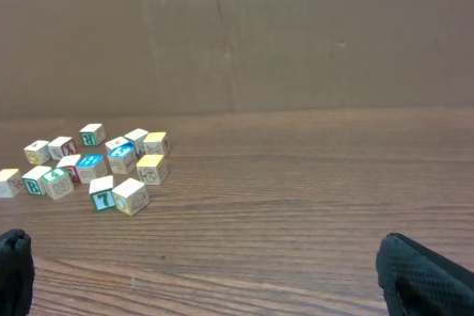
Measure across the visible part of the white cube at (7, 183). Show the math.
Physical size ≈ 4.1 cm
Opposite edges: (1, 171), (14, 196)
Apparent size = √((14 - 1)² + (196 - 171)²) = 28 px
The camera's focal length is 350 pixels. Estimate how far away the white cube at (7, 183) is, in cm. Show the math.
Distance = focal length × physical size / apparent size = 350 × 4.1 / 28 = 51.2 cm
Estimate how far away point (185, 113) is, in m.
0.69
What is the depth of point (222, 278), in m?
0.32
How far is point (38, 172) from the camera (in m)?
0.50
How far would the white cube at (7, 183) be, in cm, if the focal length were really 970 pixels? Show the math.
Distance = focal length × physical size / apparent size = 970 × 4.1 / 28 = 142.0 cm
